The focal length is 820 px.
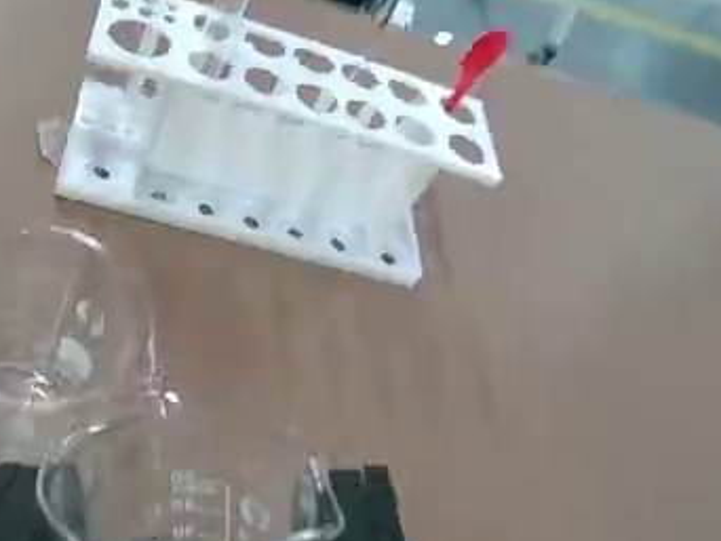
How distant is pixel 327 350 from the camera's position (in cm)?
44.0

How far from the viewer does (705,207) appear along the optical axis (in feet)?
2.409

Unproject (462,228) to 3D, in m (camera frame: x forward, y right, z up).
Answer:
(0.564, 0.067, 0.029)

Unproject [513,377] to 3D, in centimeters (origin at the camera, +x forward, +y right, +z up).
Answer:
(49.1, 8.6, -6.2)

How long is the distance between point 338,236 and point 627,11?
10.082 ft

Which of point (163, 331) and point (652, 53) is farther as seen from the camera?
point (652, 53)

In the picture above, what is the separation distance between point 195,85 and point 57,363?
5.71 inches

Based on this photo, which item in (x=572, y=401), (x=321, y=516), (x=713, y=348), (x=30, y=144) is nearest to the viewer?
(x=321, y=516)

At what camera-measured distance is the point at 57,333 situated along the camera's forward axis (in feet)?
1.215

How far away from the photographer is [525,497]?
0.438 meters

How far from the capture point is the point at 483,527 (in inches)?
16.26

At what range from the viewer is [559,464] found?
0.463 m

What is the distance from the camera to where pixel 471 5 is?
2.646 m

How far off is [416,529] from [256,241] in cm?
17.7

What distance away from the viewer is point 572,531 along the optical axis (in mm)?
437

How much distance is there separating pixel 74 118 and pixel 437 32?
2098 mm

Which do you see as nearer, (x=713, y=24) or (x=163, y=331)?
(x=163, y=331)

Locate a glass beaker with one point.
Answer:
[15, 350]
